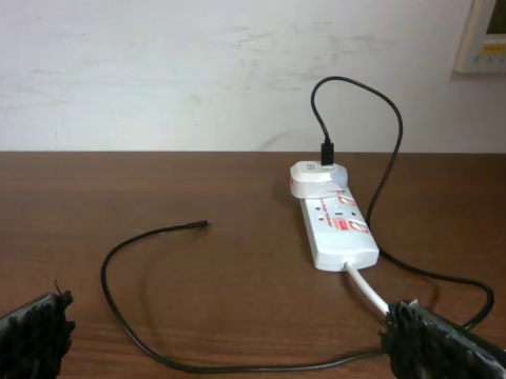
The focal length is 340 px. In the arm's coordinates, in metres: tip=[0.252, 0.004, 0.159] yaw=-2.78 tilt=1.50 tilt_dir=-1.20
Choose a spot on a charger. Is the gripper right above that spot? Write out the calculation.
Charger: pixel (108, 300)
Where the gripper would land: below the picture
Offset right in the picture ≈ -0.123 m
Offset up in the picture ≈ 0.162 m
Picture right, in the arm's axes = (cos(yaw), sin(yaw)) = (cos(-2.78), sin(-2.78)) = (-0.935, -0.354)
Picture up, in the arm's axes = (-sin(yaw), cos(yaw)) = (0.354, -0.935)
Move = offset right * picture right + offset up * picture up = -0.123 * (-0.935, -0.354) + 0.162 * (0.354, -0.935) = (0.172, -0.108) m
New position = tip + move = (0.252, 0.004) + (0.172, -0.108) = (0.424, -0.104) m
Distance to move = sqrt(0.172^2 + (-0.108)^2) = 0.203 m
Lined up (within 0.02 m)? 0.203 >= 0.02, so no
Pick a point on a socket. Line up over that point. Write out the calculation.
Socket: pixel (337, 227)
Where the gripper would land: below the picture
Offset right in the picture ≈ 0.108 m
Offset up in the picture ≈ 0.239 m
Picture right, in the arm's axes = (cos(yaw), sin(yaw)) = (cos(-2.78), sin(-2.78)) = (-0.935, -0.354)
Picture up, in the arm's axes = (-sin(yaw), cos(yaw)) = (0.354, -0.935)
Move = offset right * picture right + offset up * picture up = 0.108 * (-0.935, -0.354) + 0.239 * (0.354, -0.935) = (-0.016, -0.262) m
New position = tip + move = (0.252, 0.004) + (-0.016, -0.262) = (0.236, -0.258) m
Distance to move = sqrt((-0.016)^2 + (-0.262)^2) = 0.262 m
Lined up before moving (within 0.02 m)? 0.262 >= 0.02, so no
